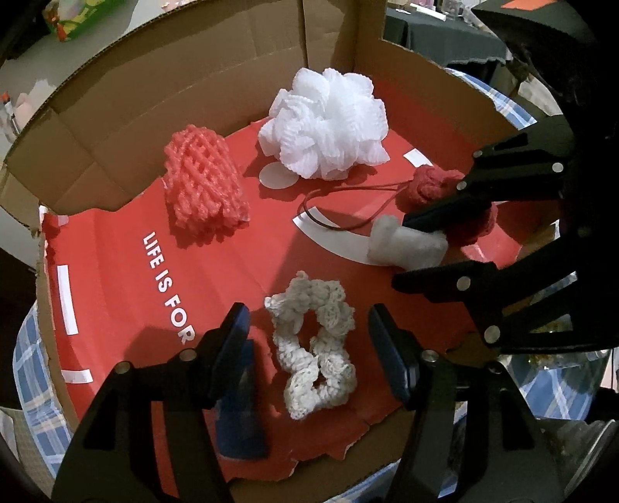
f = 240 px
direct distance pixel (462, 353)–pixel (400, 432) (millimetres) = 58
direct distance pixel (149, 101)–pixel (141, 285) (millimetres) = 141
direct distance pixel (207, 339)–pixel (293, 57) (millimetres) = 229
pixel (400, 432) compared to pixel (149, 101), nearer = pixel (400, 432)
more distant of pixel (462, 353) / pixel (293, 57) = pixel (293, 57)
